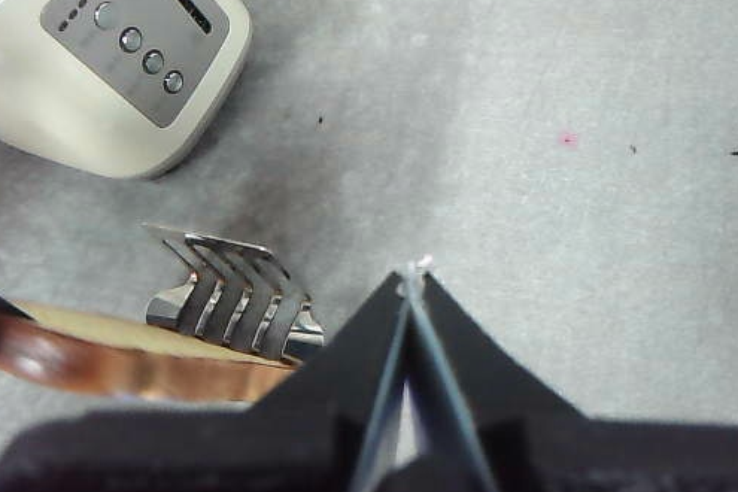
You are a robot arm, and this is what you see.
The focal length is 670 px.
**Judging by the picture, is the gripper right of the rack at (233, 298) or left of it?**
right

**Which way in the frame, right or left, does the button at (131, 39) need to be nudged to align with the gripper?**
right

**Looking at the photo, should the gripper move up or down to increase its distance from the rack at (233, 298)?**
up

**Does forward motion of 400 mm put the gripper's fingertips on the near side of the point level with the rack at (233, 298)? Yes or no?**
no

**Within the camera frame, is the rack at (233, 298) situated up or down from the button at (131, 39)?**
down

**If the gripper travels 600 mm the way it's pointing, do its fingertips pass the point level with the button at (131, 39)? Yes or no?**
yes

